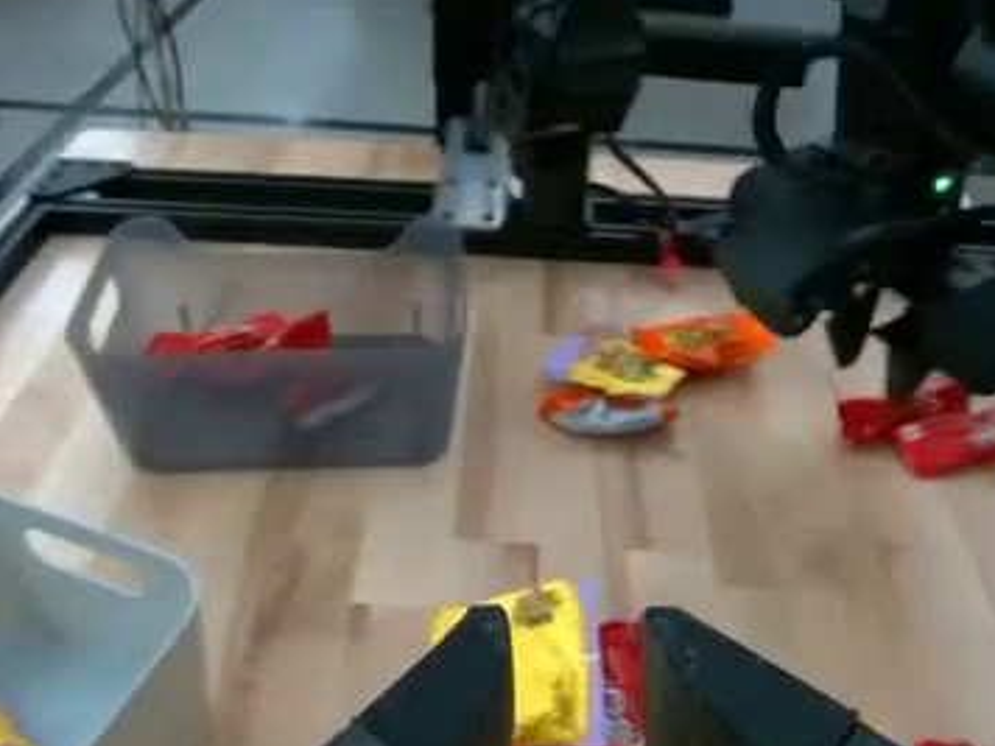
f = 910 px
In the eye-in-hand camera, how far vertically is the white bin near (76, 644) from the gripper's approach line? 144 millimetres down in the wrist view.
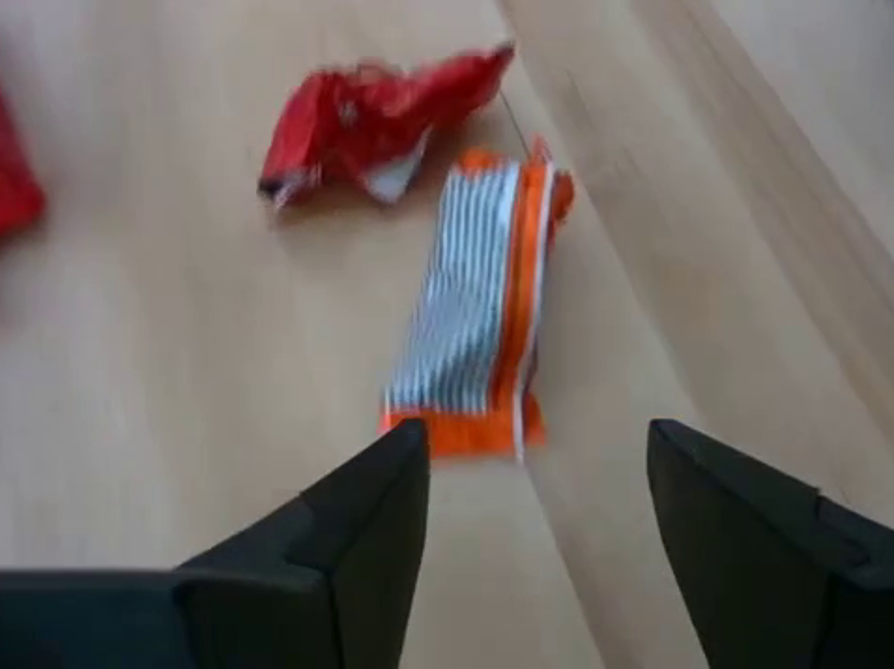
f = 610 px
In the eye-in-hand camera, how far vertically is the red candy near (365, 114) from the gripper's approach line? 56 millimetres up in the wrist view.
